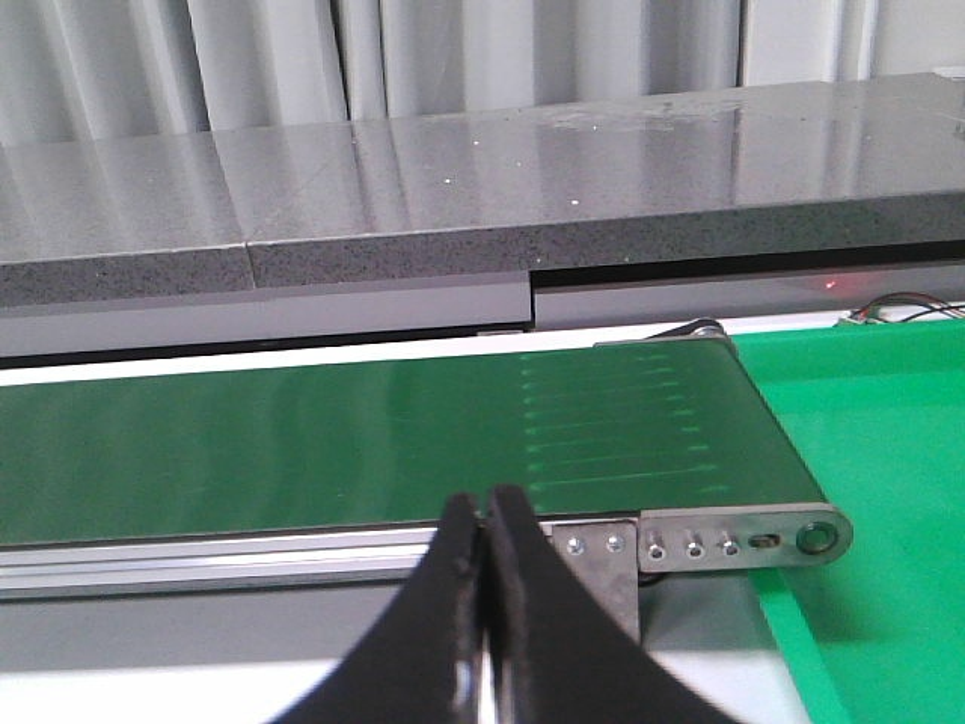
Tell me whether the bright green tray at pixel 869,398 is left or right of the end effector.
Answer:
right
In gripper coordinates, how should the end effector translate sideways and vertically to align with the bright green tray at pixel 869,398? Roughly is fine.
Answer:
10 in right, 5 in down
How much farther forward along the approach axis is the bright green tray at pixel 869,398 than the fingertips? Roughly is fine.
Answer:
around 13 in
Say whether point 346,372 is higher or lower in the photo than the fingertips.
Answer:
higher
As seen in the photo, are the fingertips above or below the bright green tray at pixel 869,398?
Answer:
below
